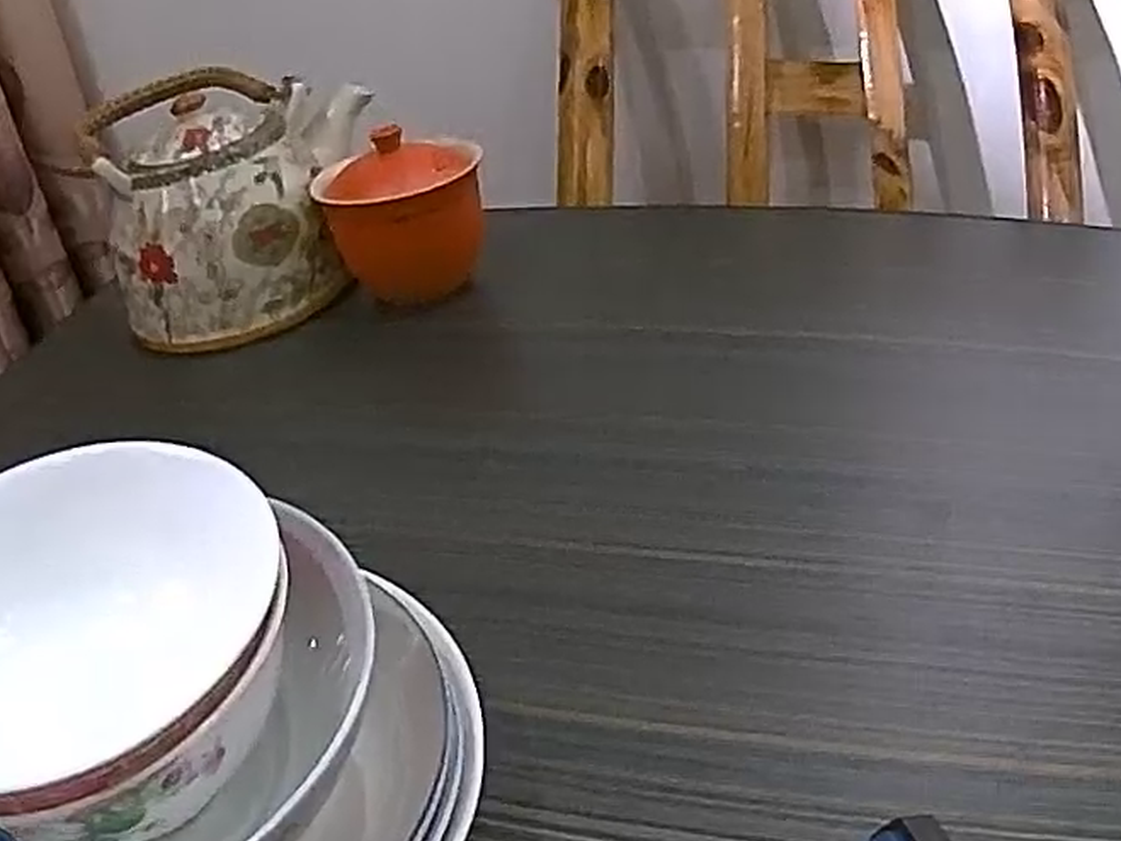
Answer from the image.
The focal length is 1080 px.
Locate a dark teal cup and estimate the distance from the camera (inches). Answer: The camera can't see the dark teal cup from here.
Point to the flowered teapot. Answer: (227, 227)
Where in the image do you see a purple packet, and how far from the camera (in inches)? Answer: I don't see the purple packet anywhere in the frame.
